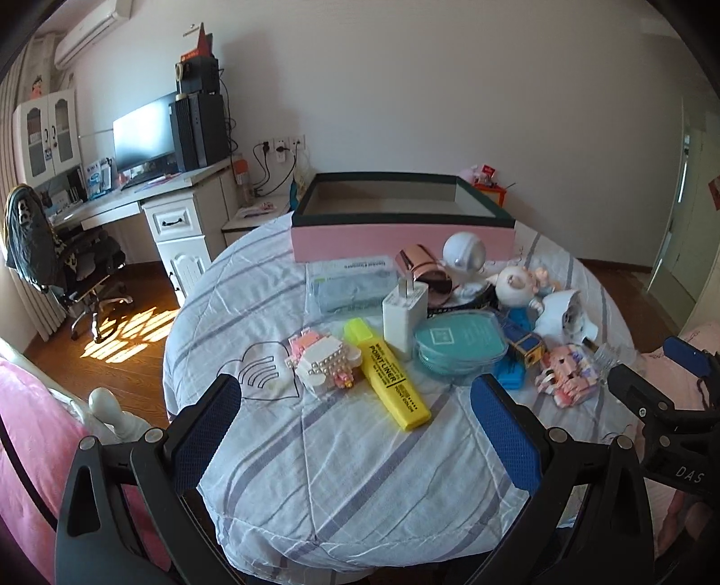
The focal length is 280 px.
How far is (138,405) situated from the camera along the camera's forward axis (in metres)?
0.872

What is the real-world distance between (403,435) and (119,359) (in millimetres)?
1597

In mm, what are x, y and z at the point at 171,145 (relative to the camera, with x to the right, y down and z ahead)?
(-994, -822, 1104)

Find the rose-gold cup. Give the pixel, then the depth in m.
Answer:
(425, 275), 0.245 m

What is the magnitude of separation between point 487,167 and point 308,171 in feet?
3.347

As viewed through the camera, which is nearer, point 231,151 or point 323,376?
point 323,376

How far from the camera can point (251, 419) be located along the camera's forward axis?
0.547 ft

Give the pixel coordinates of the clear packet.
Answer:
[349, 288]

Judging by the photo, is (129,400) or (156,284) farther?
(156,284)

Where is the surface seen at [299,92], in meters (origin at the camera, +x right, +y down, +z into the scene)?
(-0.280, -1.056, 1.135)

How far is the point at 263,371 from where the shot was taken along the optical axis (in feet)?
0.659

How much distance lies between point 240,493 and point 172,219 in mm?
1194

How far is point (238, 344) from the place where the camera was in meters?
0.223

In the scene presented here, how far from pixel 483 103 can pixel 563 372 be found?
5.217ft

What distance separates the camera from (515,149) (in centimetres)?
127.9

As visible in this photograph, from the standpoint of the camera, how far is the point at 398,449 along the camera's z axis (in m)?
0.148

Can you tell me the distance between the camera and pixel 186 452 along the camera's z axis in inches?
2.46

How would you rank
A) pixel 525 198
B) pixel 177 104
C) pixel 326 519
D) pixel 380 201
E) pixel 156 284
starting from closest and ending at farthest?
1. pixel 326 519
2. pixel 380 201
3. pixel 177 104
4. pixel 525 198
5. pixel 156 284

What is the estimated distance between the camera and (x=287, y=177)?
1.400m
